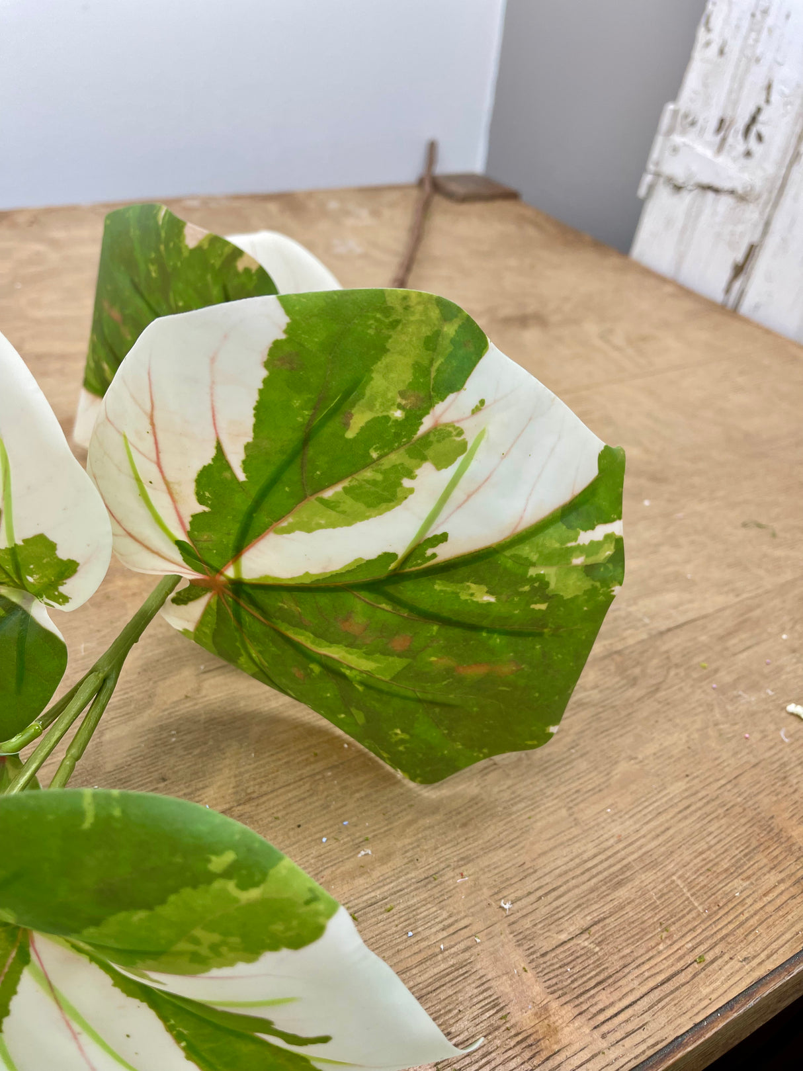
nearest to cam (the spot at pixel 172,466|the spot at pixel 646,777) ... the spot at pixel 172,466
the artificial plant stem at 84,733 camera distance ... 0.258 m
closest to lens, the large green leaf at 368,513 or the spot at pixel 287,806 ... the large green leaf at 368,513
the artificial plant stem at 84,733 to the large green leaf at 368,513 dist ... 0.082 m
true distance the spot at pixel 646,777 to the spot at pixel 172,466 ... 0.186 m
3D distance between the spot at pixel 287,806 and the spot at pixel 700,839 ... 0.122 m
